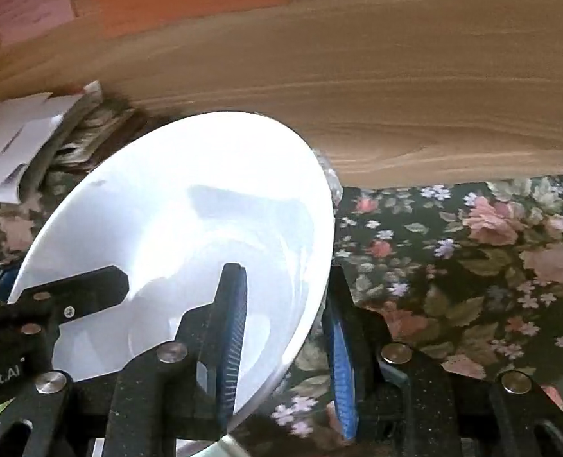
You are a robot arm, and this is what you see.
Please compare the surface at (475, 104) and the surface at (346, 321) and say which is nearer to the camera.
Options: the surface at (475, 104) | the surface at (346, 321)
the surface at (346, 321)
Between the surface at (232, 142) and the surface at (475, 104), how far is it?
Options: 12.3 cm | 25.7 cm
25.7 cm
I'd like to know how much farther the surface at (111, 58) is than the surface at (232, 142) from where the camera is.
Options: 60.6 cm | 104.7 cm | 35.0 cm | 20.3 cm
20.3 cm
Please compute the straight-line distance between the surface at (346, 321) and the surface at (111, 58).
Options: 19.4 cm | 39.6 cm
39.6 cm
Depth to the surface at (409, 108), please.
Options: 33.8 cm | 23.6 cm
33.8 cm
